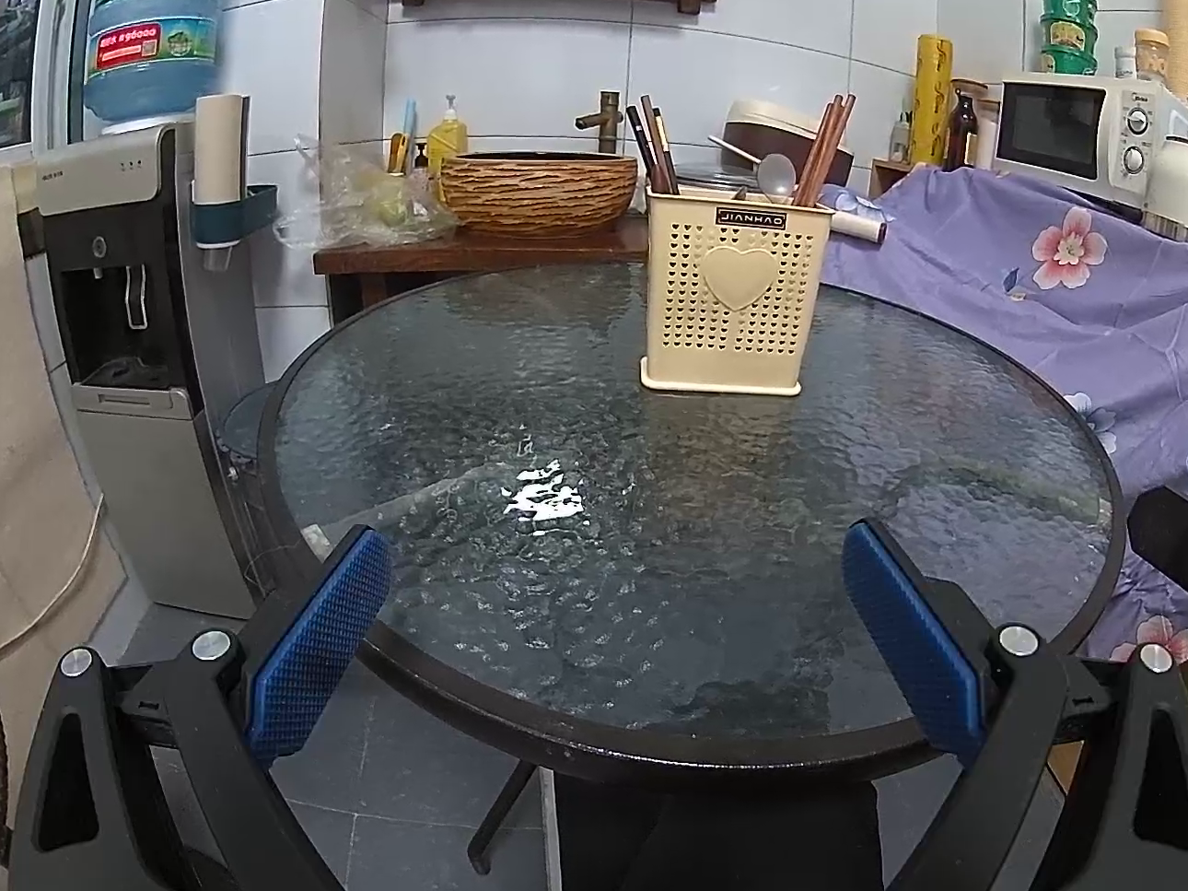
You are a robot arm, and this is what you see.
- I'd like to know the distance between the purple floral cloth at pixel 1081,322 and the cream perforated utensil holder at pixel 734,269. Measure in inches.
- 27.3 inches.
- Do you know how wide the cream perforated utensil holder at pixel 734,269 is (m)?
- 0.132 meters.
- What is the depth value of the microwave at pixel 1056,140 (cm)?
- 82.1 centimeters.
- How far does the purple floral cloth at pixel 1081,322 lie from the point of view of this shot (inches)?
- 26.3 inches.
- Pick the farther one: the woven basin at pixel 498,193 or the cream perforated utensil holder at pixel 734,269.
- The woven basin.
